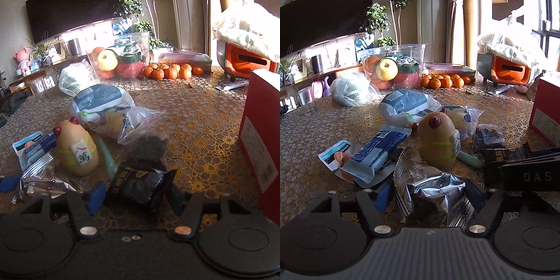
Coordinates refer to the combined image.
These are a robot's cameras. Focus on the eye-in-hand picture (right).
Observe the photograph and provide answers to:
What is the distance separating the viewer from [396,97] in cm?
29.4

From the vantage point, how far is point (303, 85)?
134.8 cm

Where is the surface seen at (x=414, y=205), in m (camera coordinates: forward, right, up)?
(0.124, -0.005, -0.054)

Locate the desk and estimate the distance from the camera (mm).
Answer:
(291,150), 263 mm

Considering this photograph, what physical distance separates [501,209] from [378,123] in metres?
0.294

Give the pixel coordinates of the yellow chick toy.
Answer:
(437, 141)

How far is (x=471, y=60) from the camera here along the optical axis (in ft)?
4.827

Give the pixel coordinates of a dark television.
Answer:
[313,23]

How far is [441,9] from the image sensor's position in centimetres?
121.8

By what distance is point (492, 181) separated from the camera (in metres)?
0.174

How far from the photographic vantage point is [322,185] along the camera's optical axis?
190 millimetres

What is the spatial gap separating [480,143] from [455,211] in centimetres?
12.6

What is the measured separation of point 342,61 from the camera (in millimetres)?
1571

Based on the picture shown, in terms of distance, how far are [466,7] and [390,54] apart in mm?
1372

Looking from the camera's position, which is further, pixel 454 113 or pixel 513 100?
pixel 513 100

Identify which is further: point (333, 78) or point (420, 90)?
point (333, 78)

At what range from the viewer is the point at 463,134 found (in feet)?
0.775

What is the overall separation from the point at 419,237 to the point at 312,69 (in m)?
2.035

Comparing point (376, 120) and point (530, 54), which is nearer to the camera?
point (376, 120)

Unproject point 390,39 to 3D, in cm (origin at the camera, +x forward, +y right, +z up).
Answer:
(147.7, -33.4, 107.5)
